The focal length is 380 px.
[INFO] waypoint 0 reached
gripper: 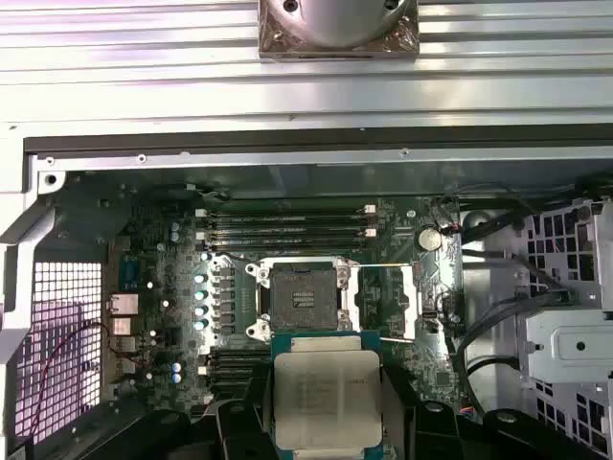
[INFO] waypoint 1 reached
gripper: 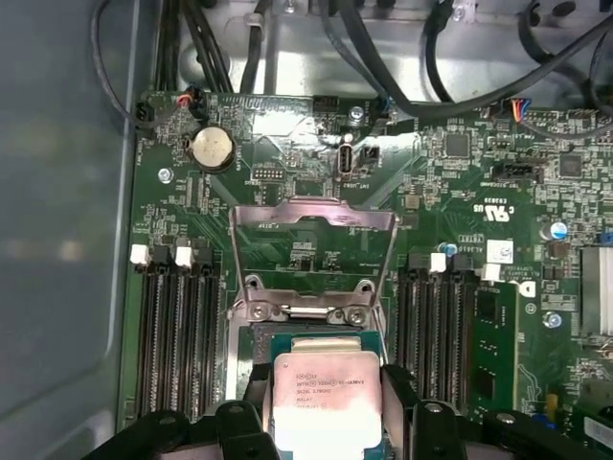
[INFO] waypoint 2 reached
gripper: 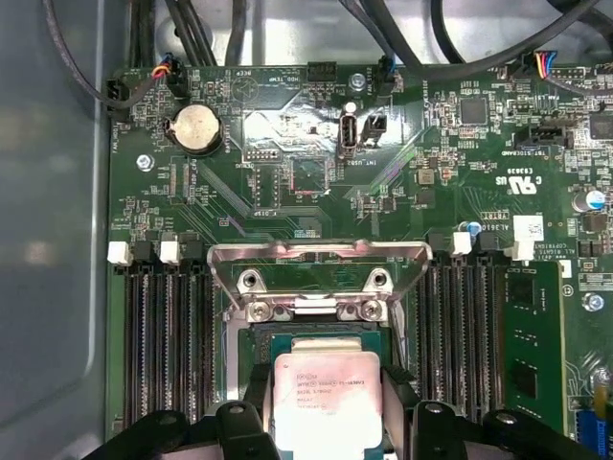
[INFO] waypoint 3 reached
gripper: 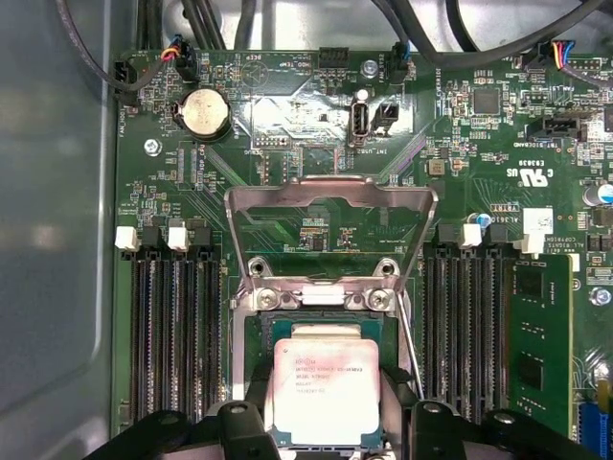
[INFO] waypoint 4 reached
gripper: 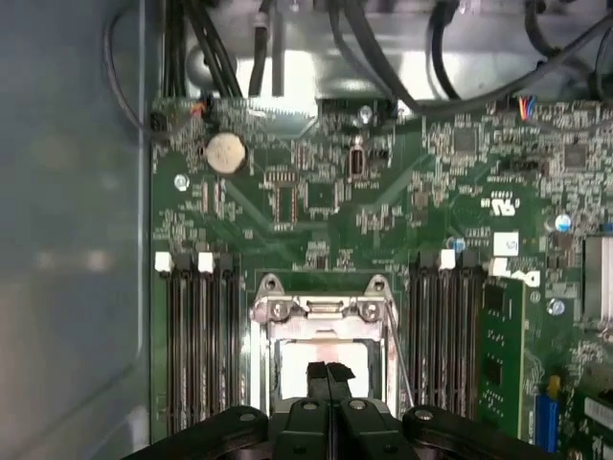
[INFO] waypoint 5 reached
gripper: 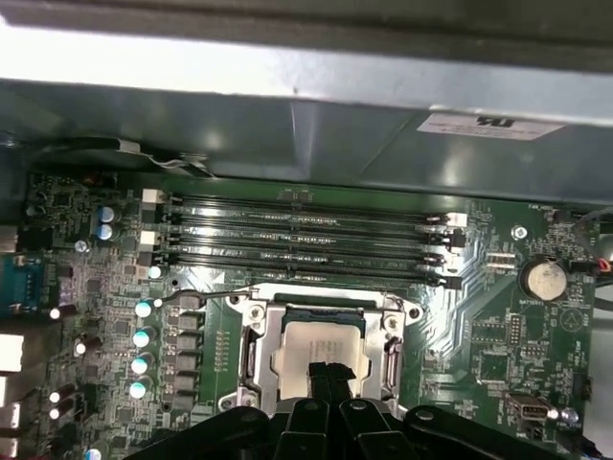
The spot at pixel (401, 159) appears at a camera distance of 13.3 cm.
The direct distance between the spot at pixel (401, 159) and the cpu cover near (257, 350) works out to 11.9 cm.
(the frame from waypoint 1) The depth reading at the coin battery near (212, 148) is 18.6 cm.
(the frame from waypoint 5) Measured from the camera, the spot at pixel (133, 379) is 19.9 cm away.
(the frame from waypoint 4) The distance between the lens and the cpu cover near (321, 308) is 19.1 cm.
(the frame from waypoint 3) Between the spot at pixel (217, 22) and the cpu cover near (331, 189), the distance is 10.1 cm.
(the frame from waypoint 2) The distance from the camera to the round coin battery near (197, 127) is 16.3 cm.
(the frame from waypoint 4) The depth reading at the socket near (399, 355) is 19.5 cm.
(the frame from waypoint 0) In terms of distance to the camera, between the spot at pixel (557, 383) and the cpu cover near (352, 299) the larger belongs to the cpu cover near (352, 299).
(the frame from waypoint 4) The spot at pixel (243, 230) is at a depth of 19.7 cm.
